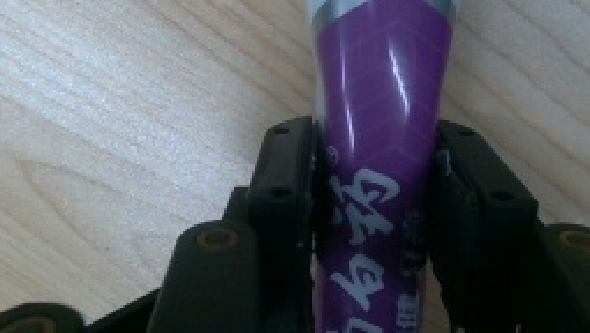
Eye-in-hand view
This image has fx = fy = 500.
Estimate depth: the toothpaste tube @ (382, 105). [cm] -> 8.0
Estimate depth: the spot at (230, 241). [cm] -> 7.2
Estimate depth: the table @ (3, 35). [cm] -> 11.1
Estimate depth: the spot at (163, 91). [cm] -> 11.2
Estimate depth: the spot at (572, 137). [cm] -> 11.2
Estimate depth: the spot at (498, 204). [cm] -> 7.2
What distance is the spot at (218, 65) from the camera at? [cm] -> 11.1
